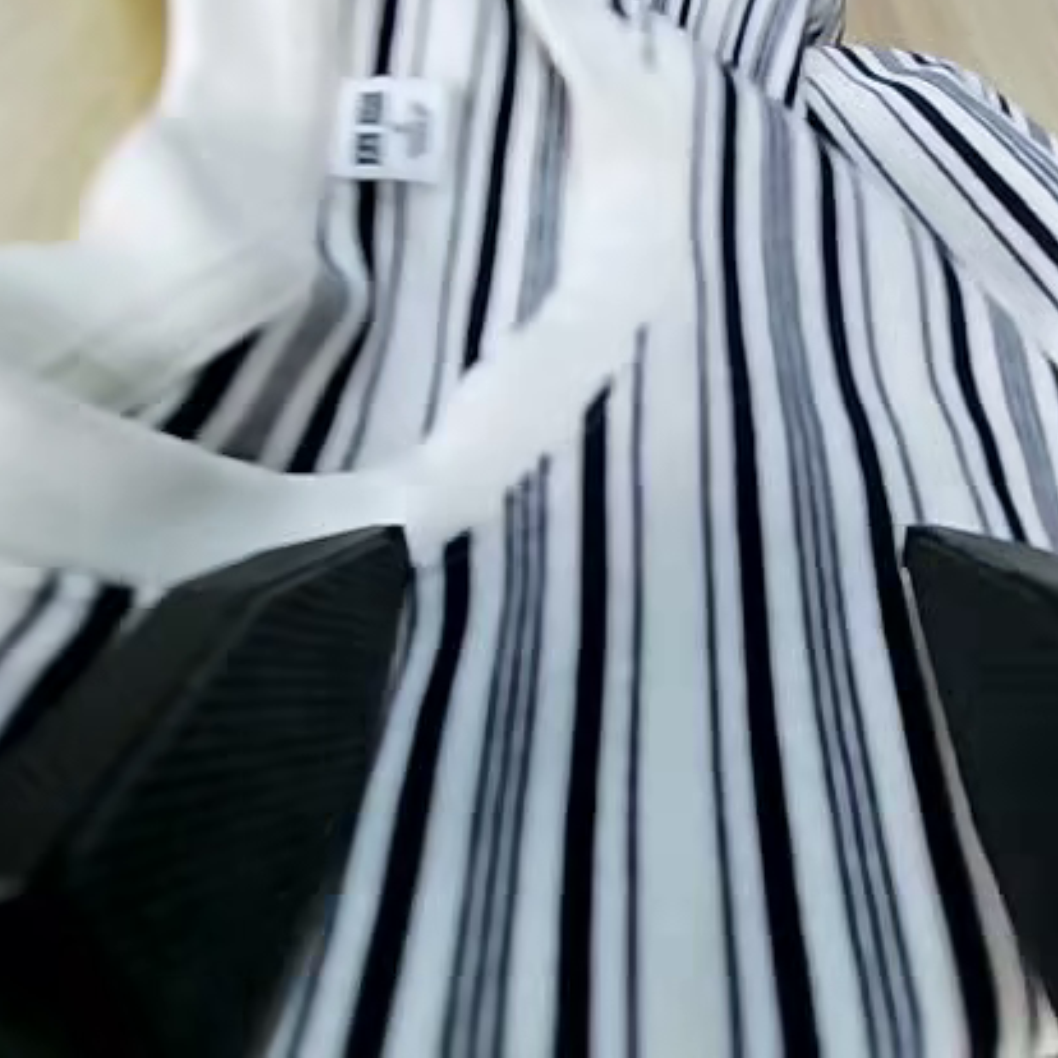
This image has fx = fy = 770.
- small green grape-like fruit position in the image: not in view
- small label (x, y): x=392, y=123
